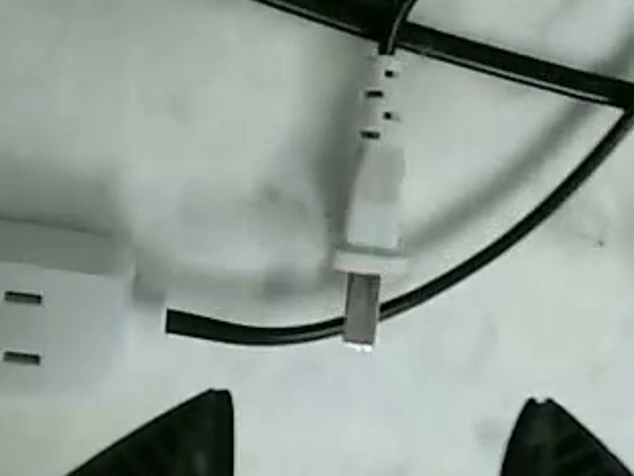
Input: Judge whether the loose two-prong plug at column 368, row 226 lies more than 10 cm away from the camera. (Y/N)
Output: Y
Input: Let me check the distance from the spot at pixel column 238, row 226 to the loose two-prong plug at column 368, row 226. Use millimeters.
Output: 29
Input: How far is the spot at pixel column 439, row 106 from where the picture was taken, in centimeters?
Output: 18.0
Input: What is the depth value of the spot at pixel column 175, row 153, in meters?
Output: 0.179
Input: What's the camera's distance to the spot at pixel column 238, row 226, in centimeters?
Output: 18.3
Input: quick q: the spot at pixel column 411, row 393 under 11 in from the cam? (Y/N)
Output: Y
